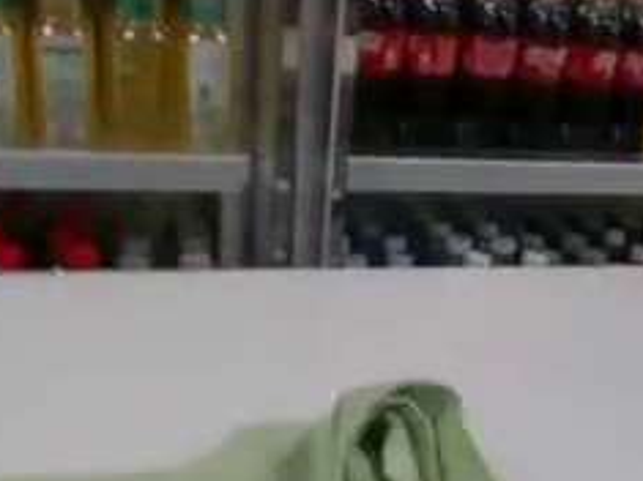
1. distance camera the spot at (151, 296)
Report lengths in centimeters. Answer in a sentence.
Measured from the camera, the spot at (151, 296) is 45.6 cm away.
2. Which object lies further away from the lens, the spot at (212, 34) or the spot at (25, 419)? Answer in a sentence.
Comparing the spot at (212, 34) with the spot at (25, 419), the object at greater depth is the spot at (212, 34).
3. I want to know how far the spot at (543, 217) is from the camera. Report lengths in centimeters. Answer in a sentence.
The spot at (543, 217) has a depth from the camera of 140.3 cm.
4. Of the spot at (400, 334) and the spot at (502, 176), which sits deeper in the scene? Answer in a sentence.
Ranking the spot at (400, 334) and the spot at (502, 176) by depth, the farther comes out as the spot at (502, 176).
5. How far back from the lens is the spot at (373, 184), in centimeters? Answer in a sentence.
The distance between the lens and the spot at (373, 184) is 104.8 cm.
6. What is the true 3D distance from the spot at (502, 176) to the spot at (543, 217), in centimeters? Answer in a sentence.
The 3D distance between the spot at (502, 176) and the spot at (543, 217) comes to 34.5 cm.
